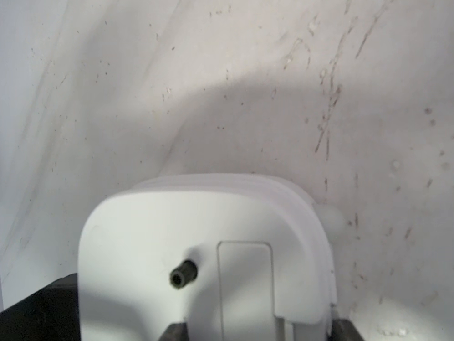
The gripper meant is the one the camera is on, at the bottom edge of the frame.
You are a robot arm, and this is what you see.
How much do I need to move up or down, in my own frame, to center the gripper on the alarm at (145, 256)? Measure in centimeters. Return JSON. Positive means up. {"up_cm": 1.6}
How far apart sideways are the gripper tips and the alarm at (145, 256), and in what direction? Measure in centimeters. Return JSON. Count right as positive. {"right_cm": -3.8}
Forward distance along the approach axis, fingertips to the alarm at (145, 256)? Measure in centimeters. Return JSON. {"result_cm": 1.5}
How far does the battery cover at (246, 299) sit to either side of the jaws? Measure in centimeters. Return JSON. Count right as positive. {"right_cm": -0.4}
Looking at the wrist feed, should the fingers be moved up or down to point at the battery cover at (246, 299)? Return JSON. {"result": "up"}
What's the camera's distance to the battery cover at (246, 299)? Measure in centimeters. Return JSON. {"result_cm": 9.0}
